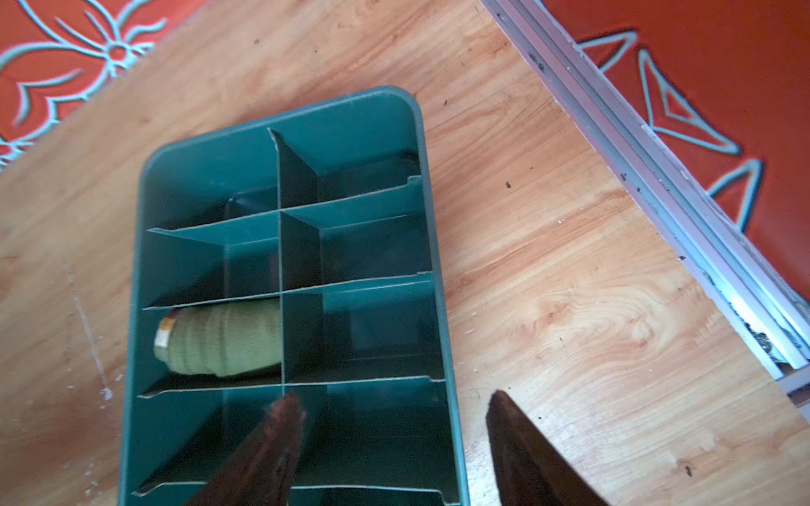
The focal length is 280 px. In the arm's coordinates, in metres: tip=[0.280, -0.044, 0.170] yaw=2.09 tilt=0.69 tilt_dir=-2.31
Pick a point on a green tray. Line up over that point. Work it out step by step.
Green tray: pixel (285, 206)
Spot straight below the gripper: (437, 342)
Gap right in the image: about -0.110 m
Gap up in the image: about 0.103 m
Image right, in the arm's axes = (cos(yaw), sin(yaw)) = (cos(2.09), sin(2.09)) = (-0.496, 0.868)
Image up, in the arm's axes = (-sin(yaw), cos(yaw)) = (-0.868, -0.496)
Move = gap right * image right + gap up * image up = -0.110 * (-0.496, 0.868) + 0.103 * (-0.868, -0.496) = (-0.035, -0.147) m
New position = tip + move = (0.280, -0.044) + (-0.035, -0.147) = (0.245, -0.191) m
Distance to move = sqrt((-0.035)^2 + (-0.147)^2) = 0.151 m
Lined up before moving (within 0.02 m)? 0.151 >= 0.02, so no
